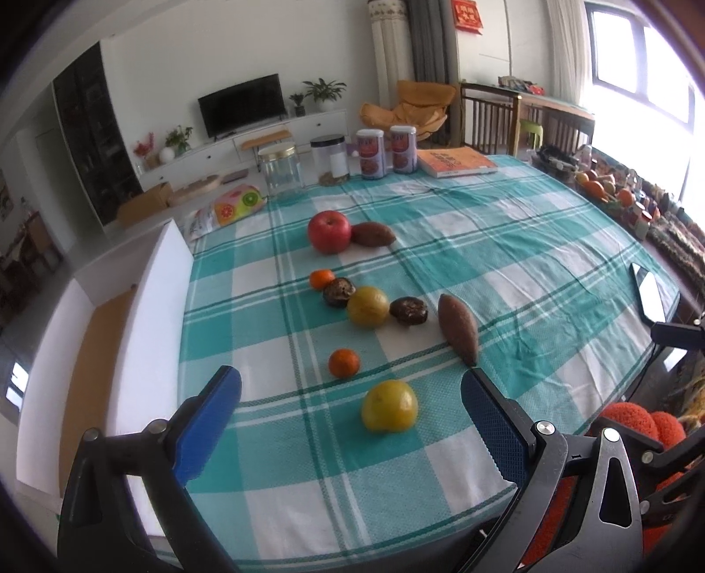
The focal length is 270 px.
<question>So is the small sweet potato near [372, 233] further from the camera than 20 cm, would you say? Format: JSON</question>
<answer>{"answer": true}</answer>
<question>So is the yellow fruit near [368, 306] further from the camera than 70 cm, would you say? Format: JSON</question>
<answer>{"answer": false}</answer>
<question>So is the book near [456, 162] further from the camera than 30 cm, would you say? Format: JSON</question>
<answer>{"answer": true}</answer>
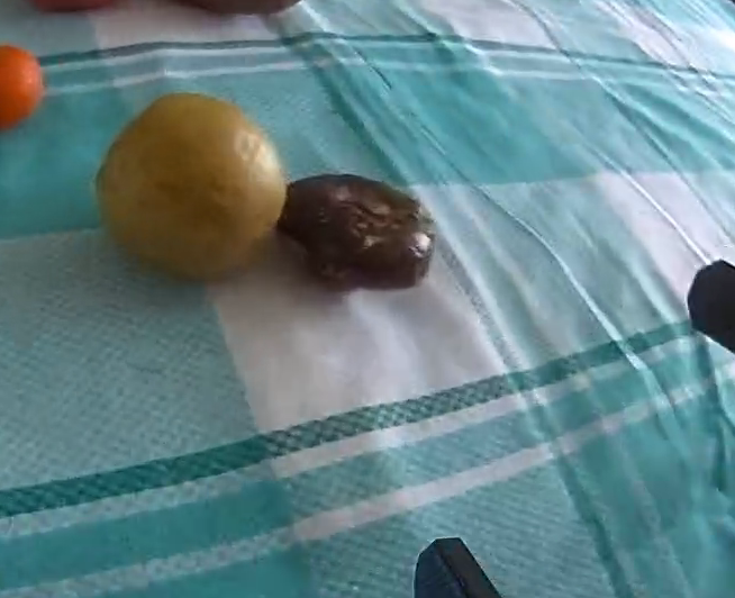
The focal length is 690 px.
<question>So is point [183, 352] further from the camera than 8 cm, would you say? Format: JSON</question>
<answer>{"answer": true}</answer>
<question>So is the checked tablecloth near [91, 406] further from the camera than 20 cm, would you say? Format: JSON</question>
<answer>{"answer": false}</answer>
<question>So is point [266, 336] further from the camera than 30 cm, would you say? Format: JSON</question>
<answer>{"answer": false}</answer>
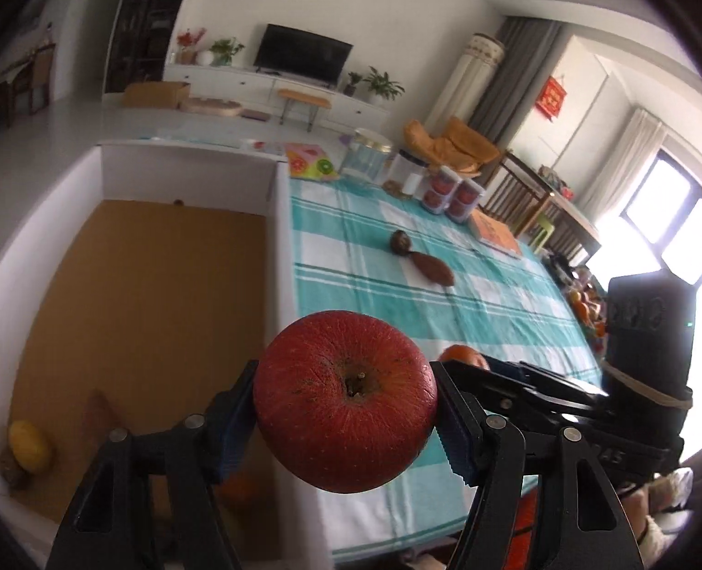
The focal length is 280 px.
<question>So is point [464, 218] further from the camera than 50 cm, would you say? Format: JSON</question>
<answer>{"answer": true}</answer>
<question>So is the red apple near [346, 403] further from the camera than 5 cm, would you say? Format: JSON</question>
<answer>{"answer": true}</answer>
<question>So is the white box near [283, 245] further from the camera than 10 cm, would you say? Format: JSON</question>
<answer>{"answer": true}</answer>
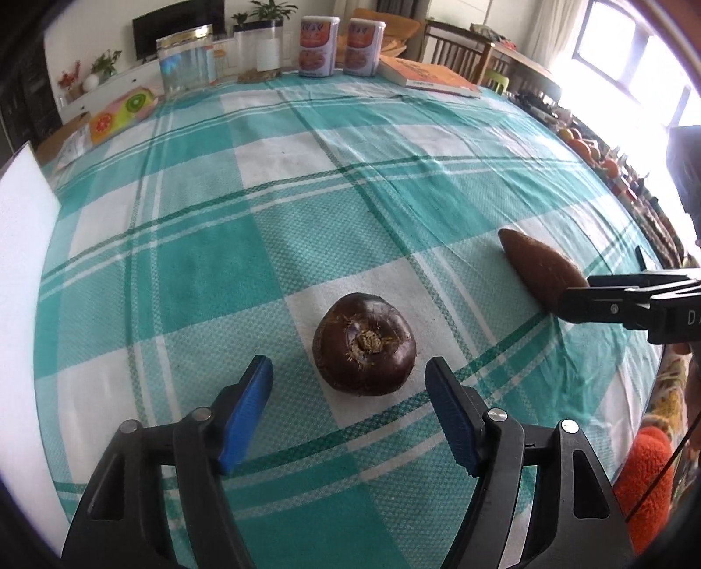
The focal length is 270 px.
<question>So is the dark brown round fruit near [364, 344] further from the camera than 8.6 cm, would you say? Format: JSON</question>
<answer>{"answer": true}</answer>
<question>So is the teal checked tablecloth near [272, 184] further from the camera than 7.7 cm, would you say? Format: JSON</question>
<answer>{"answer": true}</answer>
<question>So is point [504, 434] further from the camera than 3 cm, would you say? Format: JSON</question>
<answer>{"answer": true}</answer>
